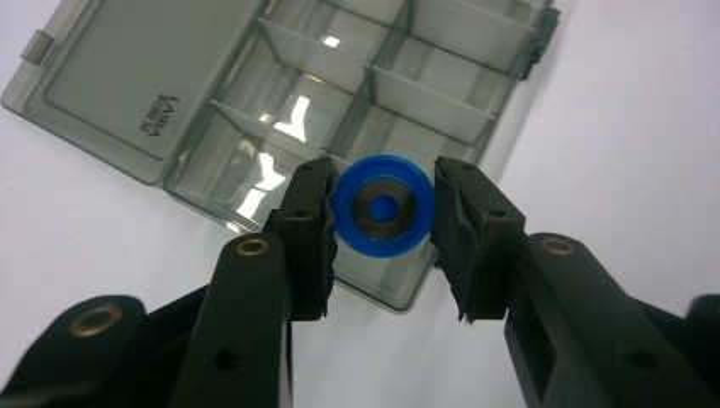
the dividers at column 408, row 90 z distance from camera	18.4 cm
